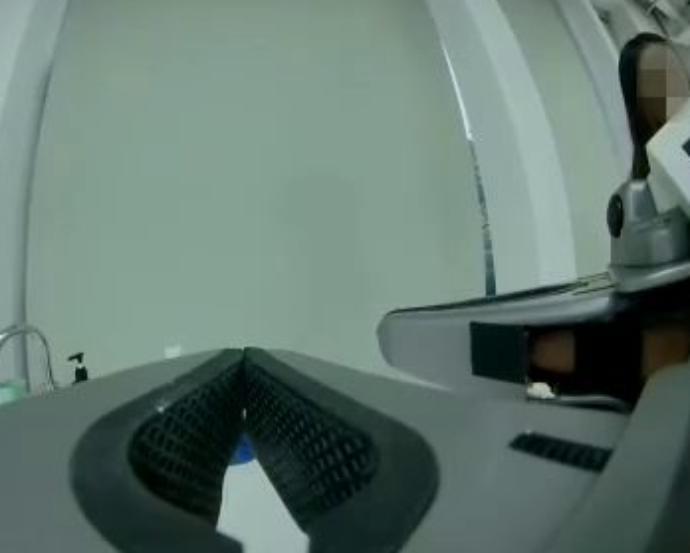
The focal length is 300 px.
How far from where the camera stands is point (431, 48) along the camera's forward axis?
109.4 cm

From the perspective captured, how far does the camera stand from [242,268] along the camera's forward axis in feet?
2.807

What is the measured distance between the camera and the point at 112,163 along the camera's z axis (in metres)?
0.690

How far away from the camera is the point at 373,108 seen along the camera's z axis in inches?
39.18

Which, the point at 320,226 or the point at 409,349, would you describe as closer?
the point at 409,349

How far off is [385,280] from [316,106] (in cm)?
63.2

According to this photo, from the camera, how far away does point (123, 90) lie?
679 millimetres

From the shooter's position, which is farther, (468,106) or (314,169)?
(468,106)

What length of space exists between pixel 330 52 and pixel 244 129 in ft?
1.543

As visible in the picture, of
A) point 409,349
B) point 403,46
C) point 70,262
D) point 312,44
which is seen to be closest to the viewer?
point 409,349

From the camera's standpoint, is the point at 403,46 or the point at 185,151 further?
the point at 403,46

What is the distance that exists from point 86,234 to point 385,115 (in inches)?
43.59

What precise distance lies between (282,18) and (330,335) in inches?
45.98

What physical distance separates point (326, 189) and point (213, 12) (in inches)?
32.40

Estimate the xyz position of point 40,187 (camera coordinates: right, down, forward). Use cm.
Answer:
(-95.9, -24.5, 60.3)

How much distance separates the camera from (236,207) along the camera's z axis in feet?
2.755

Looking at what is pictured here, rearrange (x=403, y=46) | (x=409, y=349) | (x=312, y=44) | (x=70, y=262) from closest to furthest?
1. (x=409, y=349)
2. (x=70, y=262)
3. (x=312, y=44)
4. (x=403, y=46)

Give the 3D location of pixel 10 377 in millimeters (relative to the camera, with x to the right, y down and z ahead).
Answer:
(-955, 393, 555)

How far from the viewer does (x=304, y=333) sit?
93.4 centimetres

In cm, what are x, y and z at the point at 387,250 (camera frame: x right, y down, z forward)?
(14.1, -8.3, 102.5)

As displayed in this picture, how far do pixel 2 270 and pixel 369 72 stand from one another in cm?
144.7

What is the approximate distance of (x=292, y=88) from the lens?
2.905 ft

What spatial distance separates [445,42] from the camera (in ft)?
3.676
